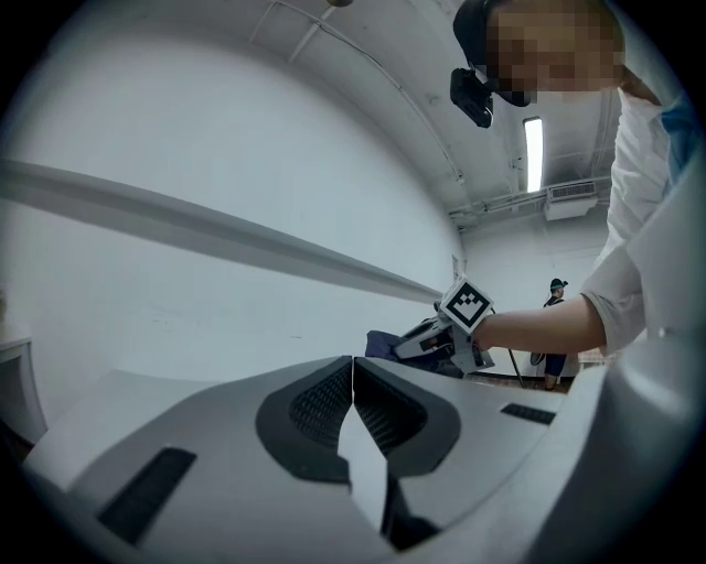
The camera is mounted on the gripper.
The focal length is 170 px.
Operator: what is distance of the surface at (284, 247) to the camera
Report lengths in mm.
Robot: About 859 mm from the camera.
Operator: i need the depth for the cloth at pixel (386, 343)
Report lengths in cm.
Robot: I'd estimate 30.7 cm.
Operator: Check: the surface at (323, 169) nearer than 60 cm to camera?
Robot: No
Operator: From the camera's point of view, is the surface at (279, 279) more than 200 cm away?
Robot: No
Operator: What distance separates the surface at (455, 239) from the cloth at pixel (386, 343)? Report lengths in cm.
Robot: Roughly 312.1 cm.
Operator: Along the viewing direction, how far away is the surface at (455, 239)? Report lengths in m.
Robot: Depth: 2.700 m.
